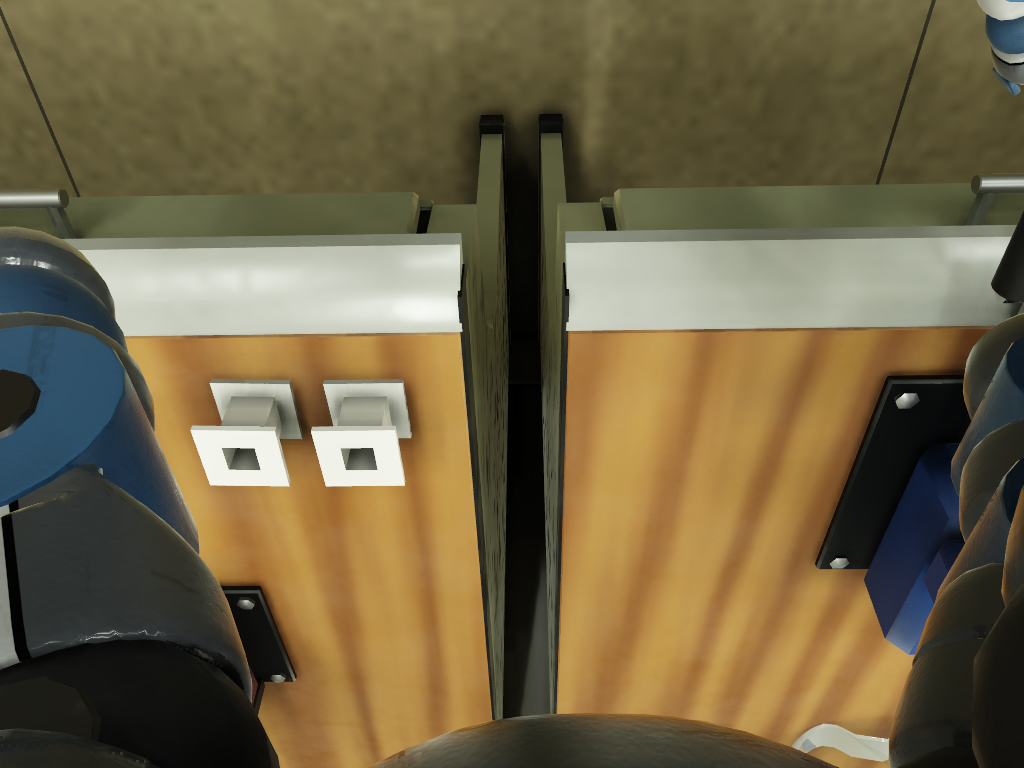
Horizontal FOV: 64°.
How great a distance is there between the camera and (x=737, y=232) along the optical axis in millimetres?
390

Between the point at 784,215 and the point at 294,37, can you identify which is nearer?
the point at 784,215

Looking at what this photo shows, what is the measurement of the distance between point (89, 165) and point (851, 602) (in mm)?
1176

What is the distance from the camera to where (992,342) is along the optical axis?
11.6cm

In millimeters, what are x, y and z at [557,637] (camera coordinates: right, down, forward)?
(32, 180, 584)

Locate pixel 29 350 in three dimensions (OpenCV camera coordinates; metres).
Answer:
(-0.049, -0.003, 0.083)

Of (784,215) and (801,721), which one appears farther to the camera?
(801,721)

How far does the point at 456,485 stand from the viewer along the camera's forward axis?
47.2cm

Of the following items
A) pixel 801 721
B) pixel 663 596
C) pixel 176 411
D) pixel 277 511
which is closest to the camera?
pixel 176 411

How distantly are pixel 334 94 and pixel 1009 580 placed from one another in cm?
118.9

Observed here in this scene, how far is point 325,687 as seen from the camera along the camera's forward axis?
0.634 metres

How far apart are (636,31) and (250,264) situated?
0.849 meters

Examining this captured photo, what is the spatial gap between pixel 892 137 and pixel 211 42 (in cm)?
95.0

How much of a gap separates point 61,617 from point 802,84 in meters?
1.225

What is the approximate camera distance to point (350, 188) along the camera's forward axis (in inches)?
48.72

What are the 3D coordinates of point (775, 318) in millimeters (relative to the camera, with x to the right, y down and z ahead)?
(125, -31, 390)

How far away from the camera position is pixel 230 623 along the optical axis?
0.237ft

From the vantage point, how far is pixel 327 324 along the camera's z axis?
1.293 ft

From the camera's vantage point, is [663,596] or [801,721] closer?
[663,596]

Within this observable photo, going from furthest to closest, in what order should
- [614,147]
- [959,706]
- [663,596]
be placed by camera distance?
[614,147], [663,596], [959,706]

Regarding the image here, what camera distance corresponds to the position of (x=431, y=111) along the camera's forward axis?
1.155 meters

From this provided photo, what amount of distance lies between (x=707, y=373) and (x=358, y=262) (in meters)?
0.179

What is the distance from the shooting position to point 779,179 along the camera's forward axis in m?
1.222
